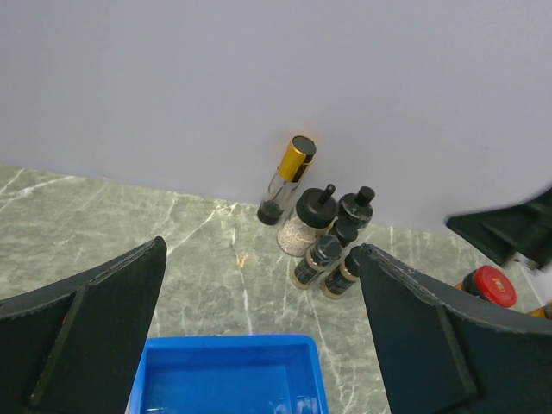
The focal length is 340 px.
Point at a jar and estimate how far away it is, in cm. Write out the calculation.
Position in the image: (313, 213)
Opposite edges: (293, 208), (326, 229)
Size in the image = sqrt((326 - 293)^2 + (229 - 208)^2) = 39 px
Physical size ≈ 5.9 cm
Depth = focal length * physical size / size in the image = 340 * 5.9 / 39 = 51.4 cm
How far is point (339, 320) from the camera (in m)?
0.527
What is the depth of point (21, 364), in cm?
6.7
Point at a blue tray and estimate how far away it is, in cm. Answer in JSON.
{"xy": [255, 374], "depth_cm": 43.2}
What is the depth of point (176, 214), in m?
0.547
